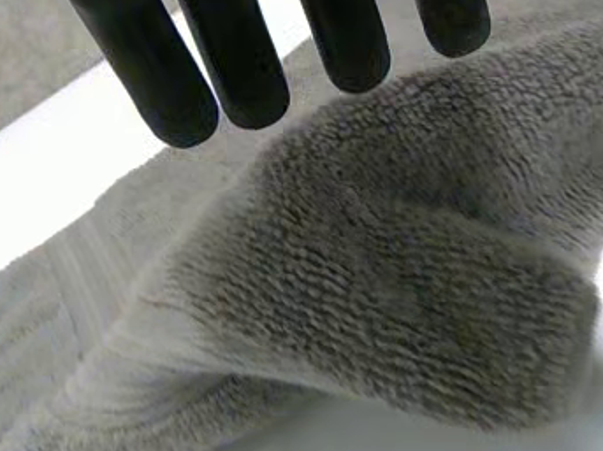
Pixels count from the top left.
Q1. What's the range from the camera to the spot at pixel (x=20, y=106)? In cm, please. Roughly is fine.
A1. Maybe 76 cm.

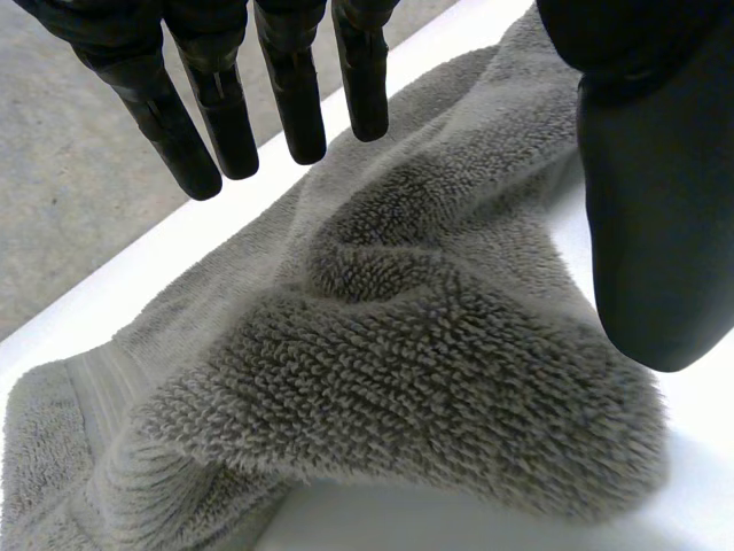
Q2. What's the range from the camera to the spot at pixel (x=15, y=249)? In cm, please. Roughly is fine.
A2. Maybe 57 cm.

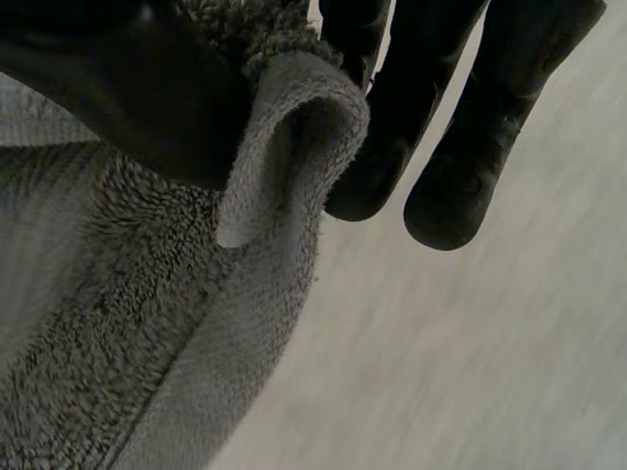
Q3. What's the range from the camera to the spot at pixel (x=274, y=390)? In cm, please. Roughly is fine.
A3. Maybe 64 cm.

